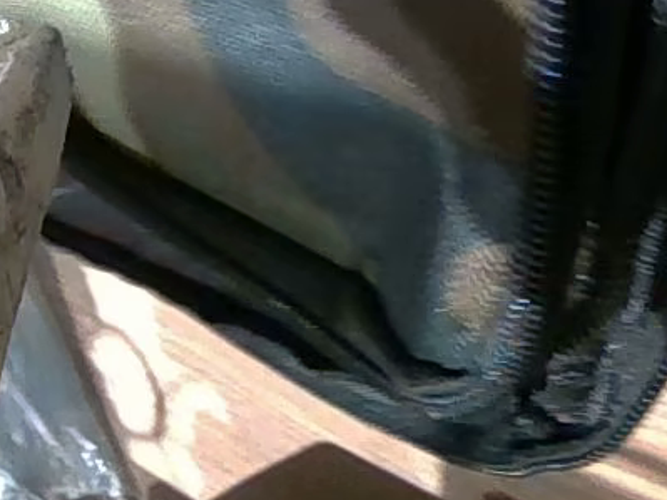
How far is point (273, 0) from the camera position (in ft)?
0.550

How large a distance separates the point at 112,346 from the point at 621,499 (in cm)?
35.9

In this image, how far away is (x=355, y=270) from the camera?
0.198 metres

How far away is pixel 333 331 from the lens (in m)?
0.200

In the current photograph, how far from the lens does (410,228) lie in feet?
0.589

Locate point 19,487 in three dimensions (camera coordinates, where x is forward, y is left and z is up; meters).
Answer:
(0.774, 0.215, -0.161)

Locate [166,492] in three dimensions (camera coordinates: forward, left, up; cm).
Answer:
(73.4, 10.8, -15.6)

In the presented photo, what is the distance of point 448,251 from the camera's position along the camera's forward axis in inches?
6.87

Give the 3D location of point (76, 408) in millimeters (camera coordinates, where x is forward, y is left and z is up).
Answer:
(744, 170, -104)

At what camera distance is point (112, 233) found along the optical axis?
23.6 cm

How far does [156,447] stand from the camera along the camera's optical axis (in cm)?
71.3

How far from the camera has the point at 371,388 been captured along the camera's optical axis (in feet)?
0.671

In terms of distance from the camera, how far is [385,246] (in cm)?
18.7
